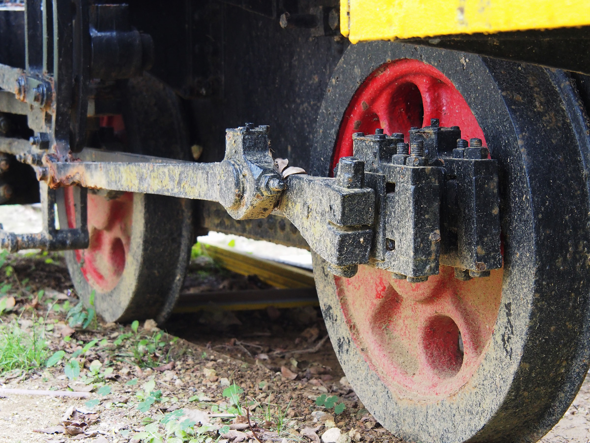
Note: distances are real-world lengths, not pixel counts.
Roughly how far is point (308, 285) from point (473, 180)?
281 cm

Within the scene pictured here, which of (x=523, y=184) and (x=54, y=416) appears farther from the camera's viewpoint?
(x=54, y=416)

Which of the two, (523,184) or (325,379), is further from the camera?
(325,379)

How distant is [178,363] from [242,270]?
6.57 ft

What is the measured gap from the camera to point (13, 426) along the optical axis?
2078 mm

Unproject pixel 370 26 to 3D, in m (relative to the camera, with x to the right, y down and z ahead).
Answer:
(0.12, -0.31, 1.05)

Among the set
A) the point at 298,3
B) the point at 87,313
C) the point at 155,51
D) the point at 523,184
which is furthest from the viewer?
the point at 87,313

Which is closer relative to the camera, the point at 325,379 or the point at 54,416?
the point at 54,416

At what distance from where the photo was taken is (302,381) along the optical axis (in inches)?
104

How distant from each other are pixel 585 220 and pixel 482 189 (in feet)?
0.75

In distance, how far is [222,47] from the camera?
2676 millimetres

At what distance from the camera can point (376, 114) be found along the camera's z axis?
6.40ft

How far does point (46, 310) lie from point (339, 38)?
219cm

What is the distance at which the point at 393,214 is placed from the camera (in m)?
1.44

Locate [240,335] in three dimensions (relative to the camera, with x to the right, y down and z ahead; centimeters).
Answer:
(-28, 59, 347)

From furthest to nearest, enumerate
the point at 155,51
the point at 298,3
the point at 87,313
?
the point at 87,313 → the point at 155,51 → the point at 298,3

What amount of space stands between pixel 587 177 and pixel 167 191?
119cm

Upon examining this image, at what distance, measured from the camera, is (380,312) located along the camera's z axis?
1980 mm

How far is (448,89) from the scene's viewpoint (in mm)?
1673

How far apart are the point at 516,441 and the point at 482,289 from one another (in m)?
0.39

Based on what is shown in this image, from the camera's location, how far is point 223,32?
2656 mm

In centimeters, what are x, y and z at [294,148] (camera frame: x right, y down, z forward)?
(0, -26, 236)

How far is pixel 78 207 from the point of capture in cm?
284
